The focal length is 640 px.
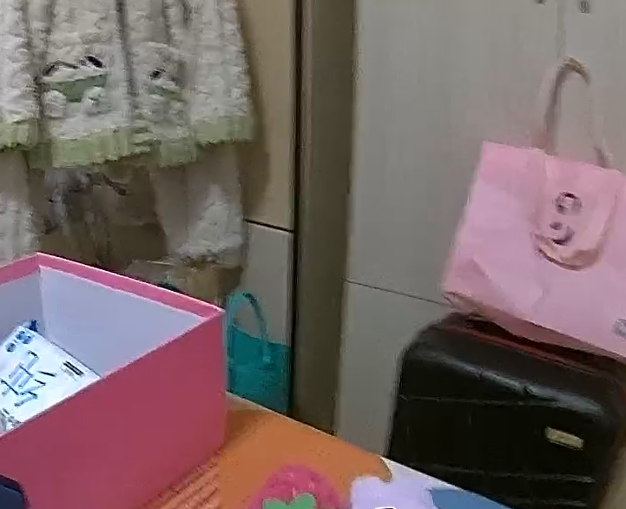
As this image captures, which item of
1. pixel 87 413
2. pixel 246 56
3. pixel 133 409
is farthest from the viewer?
pixel 246 56

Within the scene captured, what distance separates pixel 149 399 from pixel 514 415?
0.623 meters

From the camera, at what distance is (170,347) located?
14.44 inches

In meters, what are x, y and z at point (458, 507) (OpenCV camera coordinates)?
(0.099, 0.161, 0.394)

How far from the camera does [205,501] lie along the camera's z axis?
384 mm

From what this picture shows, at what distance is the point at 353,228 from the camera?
3.794ft

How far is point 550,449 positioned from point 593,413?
0.079m

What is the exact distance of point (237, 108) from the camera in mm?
1199

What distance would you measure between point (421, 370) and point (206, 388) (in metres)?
0.563

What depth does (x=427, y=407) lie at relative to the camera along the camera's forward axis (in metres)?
0.915

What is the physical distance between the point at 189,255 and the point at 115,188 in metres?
0.302

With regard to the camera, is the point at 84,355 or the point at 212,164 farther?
the point at 212,164

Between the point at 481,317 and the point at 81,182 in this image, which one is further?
the point at 81,182

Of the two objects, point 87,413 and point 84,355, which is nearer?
point 87,413

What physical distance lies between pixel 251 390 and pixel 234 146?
0.512m

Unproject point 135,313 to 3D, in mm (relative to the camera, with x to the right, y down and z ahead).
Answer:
(-127, 41, 453)

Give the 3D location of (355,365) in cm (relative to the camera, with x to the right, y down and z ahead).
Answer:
(8.2, 20.9, 122.6)

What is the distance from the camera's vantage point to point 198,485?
399 millimetres

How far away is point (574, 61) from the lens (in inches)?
35.30

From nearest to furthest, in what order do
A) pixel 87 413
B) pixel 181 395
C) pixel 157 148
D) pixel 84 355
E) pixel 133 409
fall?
pixel 87 413 < pixel 133 409 < pixel 181 395 < pixel 84 355 < pixel 157 148

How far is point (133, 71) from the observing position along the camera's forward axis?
108.6 cm

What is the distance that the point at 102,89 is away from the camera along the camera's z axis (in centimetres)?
103.0

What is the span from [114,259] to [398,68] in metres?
0.929
